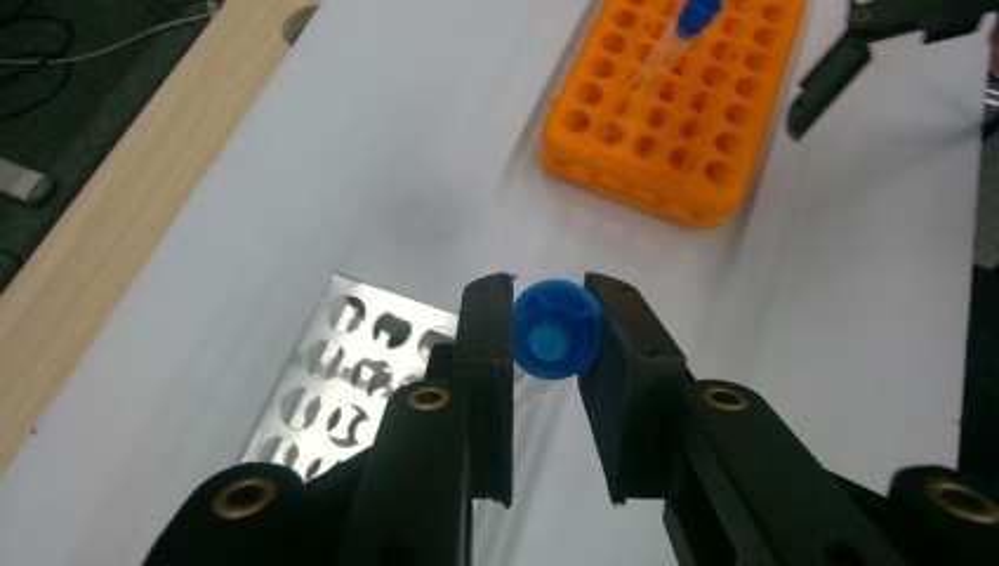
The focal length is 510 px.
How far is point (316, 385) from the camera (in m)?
0.23
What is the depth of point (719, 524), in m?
0.06
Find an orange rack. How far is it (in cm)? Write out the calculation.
Location: (667, 156)
Edge pixels: (577, 59), (768, 119)
Size in pixels = √((768 - 577)² + (119 - 59)²) = 200 px
Actual size ≈ 12.3 cm
Distance from the camera = focal length × actual size / size in pixels = 510 × 12.3 / 200 = 31.4 cm
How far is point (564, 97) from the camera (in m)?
0.32
